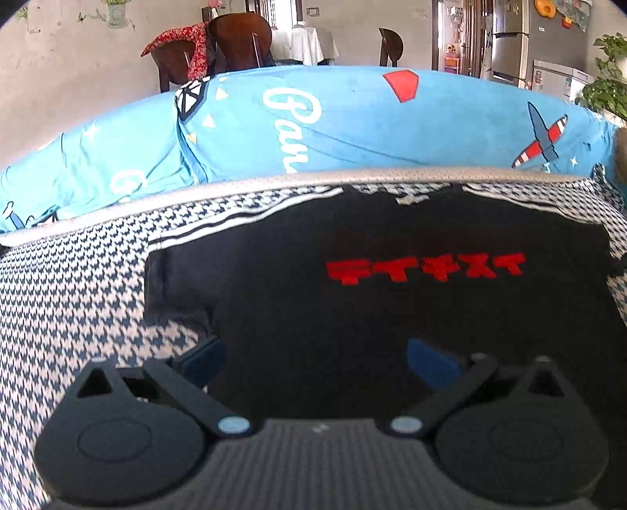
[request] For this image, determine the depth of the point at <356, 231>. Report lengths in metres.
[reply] 0.317
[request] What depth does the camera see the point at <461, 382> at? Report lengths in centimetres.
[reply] 7.3
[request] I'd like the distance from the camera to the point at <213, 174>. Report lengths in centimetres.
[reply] 41.7
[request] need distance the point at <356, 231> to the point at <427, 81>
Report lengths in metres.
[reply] 0.300
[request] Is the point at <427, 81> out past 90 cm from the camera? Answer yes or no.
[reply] No.
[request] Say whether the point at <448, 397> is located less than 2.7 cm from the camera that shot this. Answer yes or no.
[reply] No.
